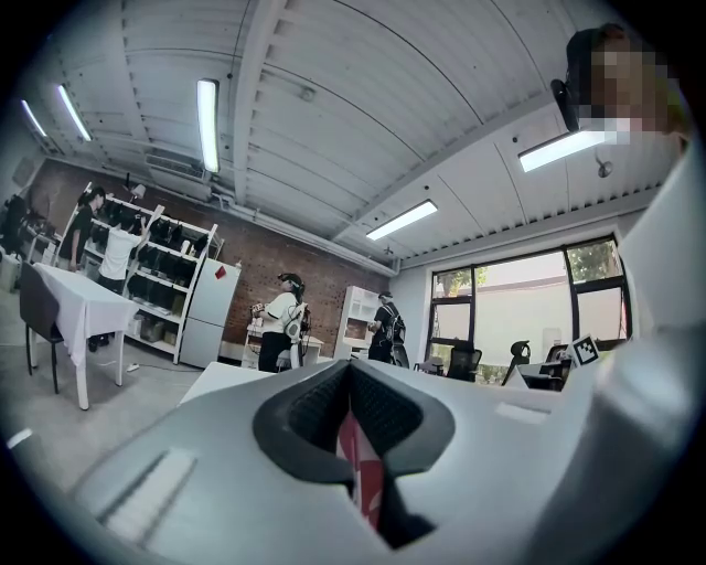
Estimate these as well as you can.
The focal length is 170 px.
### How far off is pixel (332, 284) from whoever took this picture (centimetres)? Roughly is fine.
Approx. 352 cm.

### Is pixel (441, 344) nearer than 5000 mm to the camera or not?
Yes.

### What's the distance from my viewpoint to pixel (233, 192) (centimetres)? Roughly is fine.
Approx. 230 cm.

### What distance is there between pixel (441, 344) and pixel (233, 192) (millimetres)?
Approx. 4842 mm.

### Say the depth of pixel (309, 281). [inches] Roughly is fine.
Approx. 129 in.

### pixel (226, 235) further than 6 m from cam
No.

